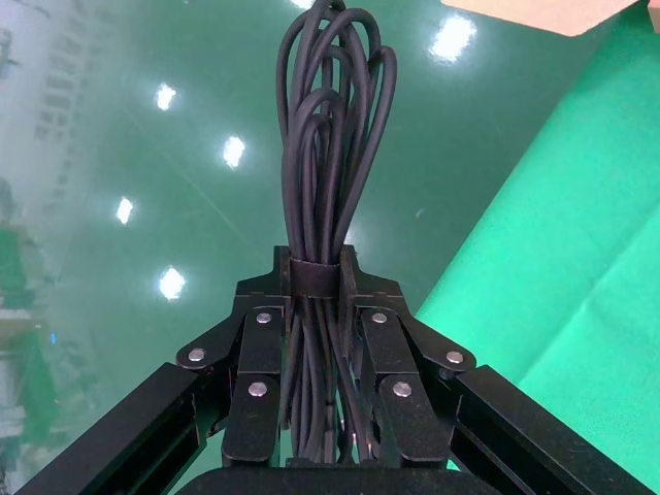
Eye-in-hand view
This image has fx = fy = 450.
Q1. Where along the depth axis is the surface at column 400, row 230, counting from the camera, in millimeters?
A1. 505

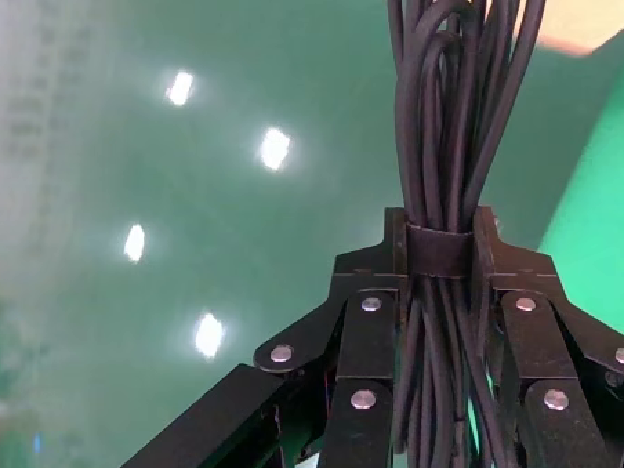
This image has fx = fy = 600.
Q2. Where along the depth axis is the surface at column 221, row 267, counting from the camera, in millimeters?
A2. 719

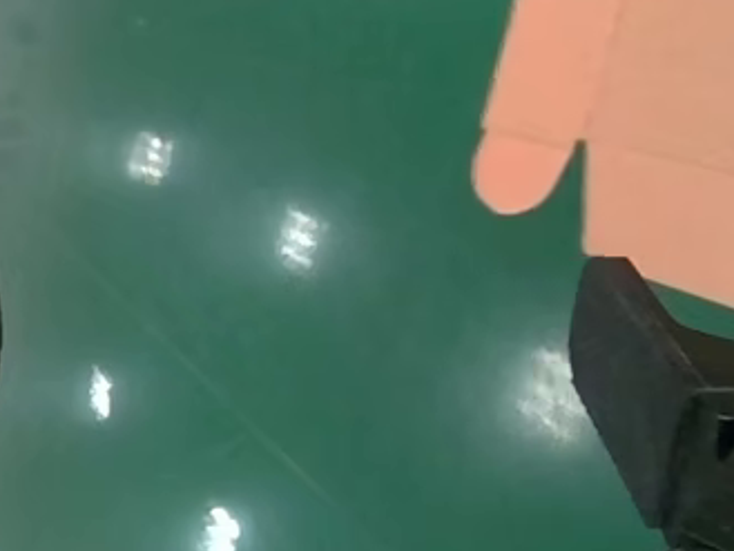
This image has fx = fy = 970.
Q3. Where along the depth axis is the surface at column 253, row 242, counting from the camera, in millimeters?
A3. 659

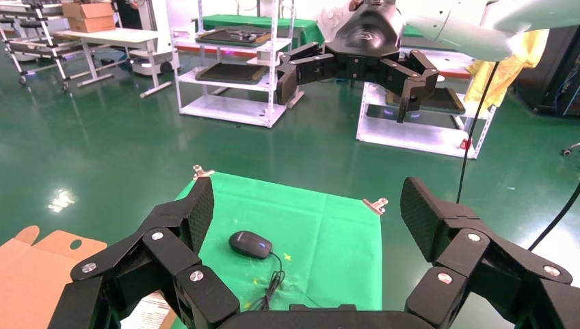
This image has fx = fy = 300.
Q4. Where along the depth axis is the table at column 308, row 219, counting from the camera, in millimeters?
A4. 784

